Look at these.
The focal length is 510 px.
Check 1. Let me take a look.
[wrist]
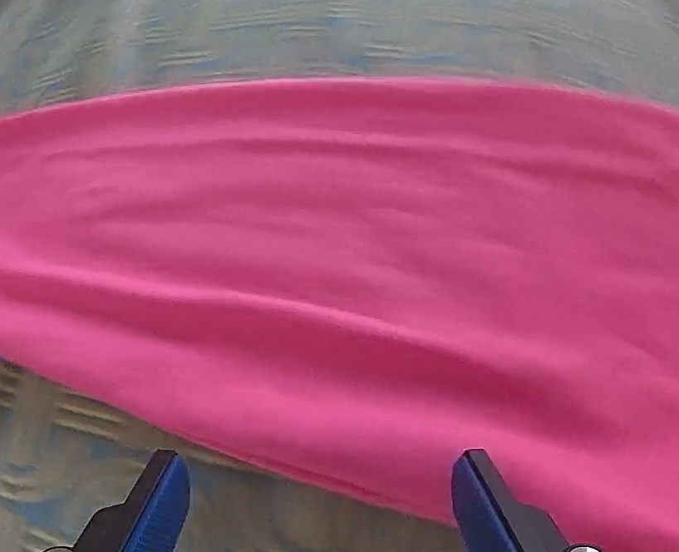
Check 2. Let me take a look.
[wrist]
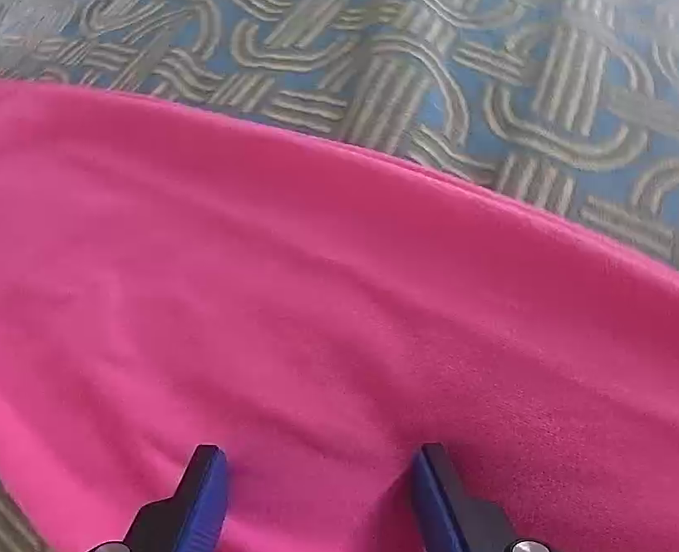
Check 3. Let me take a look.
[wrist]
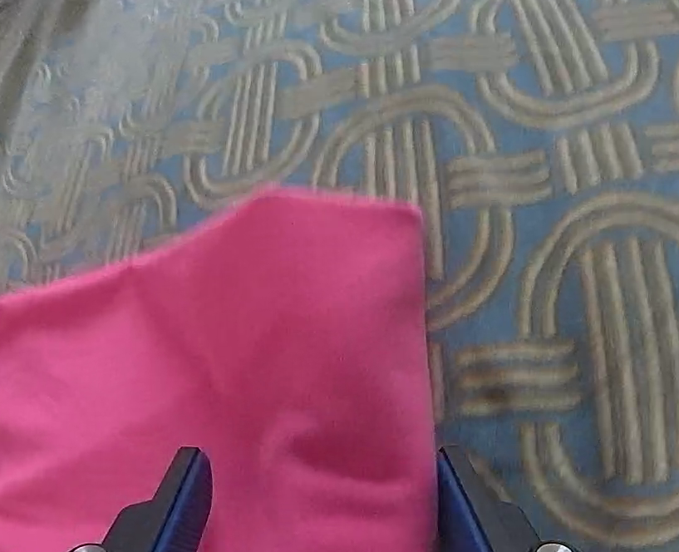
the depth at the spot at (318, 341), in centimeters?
12.7 centimetres from the camera.
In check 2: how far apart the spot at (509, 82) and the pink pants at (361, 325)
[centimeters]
About 11.6 centimetres apart.
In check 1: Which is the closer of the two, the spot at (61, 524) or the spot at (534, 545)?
The spot at (534, 545) sits closer.
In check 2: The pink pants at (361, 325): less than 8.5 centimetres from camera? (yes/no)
no
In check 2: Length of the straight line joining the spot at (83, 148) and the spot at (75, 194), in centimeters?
The distance is about 2.5 centimetres.
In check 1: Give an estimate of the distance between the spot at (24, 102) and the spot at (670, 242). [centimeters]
Around 38.2 centimetres, point to point.
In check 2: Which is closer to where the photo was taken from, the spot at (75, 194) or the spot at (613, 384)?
The spot at (613, 384) is the nearer one.
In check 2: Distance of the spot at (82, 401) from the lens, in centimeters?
Estimated at 13.8 centimetres.
